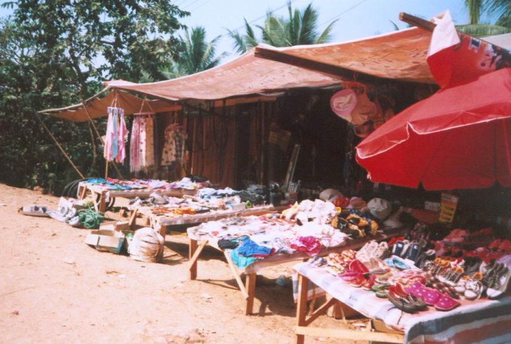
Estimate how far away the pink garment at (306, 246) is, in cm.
421.1
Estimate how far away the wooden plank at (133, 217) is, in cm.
690.6
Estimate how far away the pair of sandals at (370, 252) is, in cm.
371.3
